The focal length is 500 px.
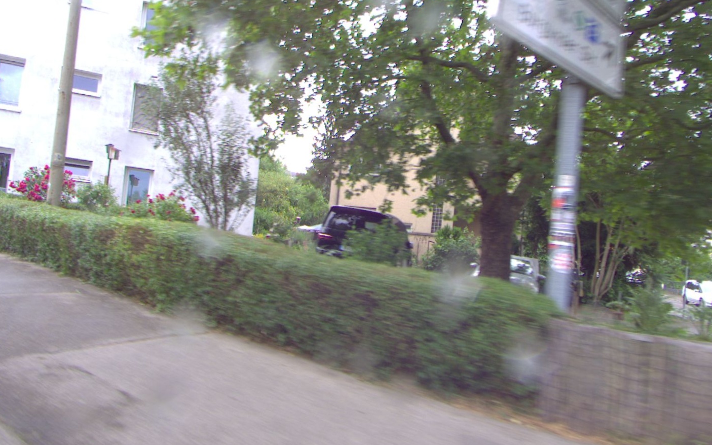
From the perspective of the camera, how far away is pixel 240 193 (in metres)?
10.0

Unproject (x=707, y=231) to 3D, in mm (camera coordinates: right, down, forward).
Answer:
(5111, 129, 7188)

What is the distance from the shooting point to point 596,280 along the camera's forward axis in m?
21.3

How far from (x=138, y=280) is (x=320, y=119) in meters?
5.03

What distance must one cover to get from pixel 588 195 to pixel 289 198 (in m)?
40.8

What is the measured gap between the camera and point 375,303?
15.4 feet

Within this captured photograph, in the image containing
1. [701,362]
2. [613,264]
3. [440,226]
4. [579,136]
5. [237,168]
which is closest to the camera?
[701,362]

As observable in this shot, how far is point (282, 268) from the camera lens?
518 centimetres

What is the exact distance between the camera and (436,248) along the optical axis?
82.6 feet

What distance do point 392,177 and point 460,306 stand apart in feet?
12.9

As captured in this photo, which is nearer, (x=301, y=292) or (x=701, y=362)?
(x=701, y=362)

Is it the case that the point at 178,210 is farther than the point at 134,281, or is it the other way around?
the point at 178,210

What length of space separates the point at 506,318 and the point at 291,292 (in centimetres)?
217

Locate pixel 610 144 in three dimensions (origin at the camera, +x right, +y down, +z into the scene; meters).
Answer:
(3.44, -1.01, 6.72)

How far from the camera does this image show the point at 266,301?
17.5ft

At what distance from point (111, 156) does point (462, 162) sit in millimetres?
10316

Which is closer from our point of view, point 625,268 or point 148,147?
point 148,147

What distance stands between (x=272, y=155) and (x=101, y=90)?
889 centimetres

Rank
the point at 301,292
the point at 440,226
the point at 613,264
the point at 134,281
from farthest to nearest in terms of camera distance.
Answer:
the point at 440,226 → the point at 613,264 → the point at 134,281 → the point at 301,292

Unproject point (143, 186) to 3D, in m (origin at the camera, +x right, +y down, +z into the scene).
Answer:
(-7.25, -1.16, 17.28)

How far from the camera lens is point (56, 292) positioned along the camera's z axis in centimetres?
688

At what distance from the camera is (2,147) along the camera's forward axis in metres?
15.7

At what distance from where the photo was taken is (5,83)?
1616 centimetres
